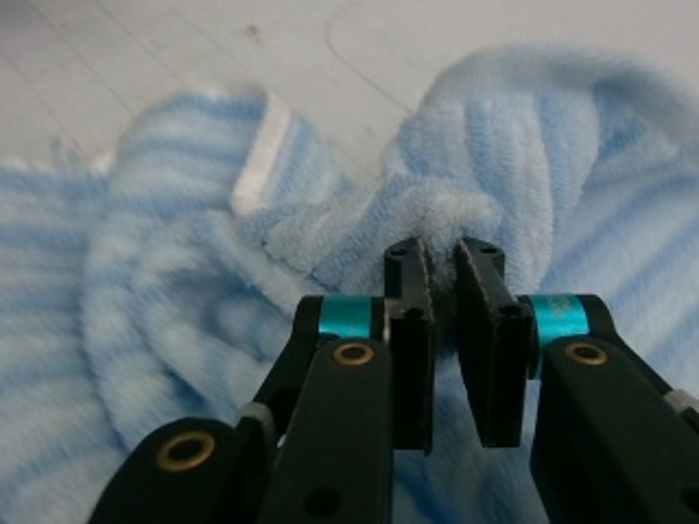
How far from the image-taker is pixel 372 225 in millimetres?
103

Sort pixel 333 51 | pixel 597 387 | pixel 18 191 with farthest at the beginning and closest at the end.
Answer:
pixel 333 51, pixel 18 191, pixel 597 387

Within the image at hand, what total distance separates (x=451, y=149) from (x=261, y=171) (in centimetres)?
5.5

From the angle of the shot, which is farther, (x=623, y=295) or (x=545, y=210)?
(x=623, y=295)

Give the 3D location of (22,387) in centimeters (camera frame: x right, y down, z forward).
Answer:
(-8.4, 3.2, 12.9)

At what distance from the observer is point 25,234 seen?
0.17 meters

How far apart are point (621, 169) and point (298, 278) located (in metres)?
0.12

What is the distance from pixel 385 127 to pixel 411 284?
0.364 ft

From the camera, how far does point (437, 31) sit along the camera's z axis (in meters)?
0.20

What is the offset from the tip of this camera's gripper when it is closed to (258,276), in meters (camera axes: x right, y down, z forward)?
(-0.039, -0.003, 0.002)

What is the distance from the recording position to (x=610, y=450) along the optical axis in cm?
5.0

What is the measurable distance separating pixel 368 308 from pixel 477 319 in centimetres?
1.9

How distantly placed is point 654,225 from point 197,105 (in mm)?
153

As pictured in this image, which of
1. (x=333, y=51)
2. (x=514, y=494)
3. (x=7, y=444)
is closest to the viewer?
(x=514, y=494)

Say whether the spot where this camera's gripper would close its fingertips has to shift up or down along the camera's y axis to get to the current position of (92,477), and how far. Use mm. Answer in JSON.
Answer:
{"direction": "down", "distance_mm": 40}

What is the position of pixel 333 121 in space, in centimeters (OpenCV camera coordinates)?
(-0.6, -5.4, 18.3)

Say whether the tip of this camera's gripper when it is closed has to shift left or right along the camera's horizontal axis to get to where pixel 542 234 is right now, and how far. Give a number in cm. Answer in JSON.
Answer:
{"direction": "right", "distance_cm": 2.5}

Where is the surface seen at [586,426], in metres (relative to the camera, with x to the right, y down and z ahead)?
(0.029, 0.020, 0.055)

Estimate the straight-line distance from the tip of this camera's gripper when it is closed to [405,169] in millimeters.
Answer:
29

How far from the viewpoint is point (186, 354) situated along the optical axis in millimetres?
107

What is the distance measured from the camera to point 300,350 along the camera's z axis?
7.7 cm

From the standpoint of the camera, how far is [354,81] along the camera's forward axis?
0.636ft

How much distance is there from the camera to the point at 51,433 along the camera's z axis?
0.12 metres

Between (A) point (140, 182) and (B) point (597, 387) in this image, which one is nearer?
(B) point (597, 387)

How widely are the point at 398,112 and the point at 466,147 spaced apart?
3.09 inches

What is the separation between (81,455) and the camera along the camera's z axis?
10.5cm

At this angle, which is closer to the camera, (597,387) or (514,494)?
(597,387)
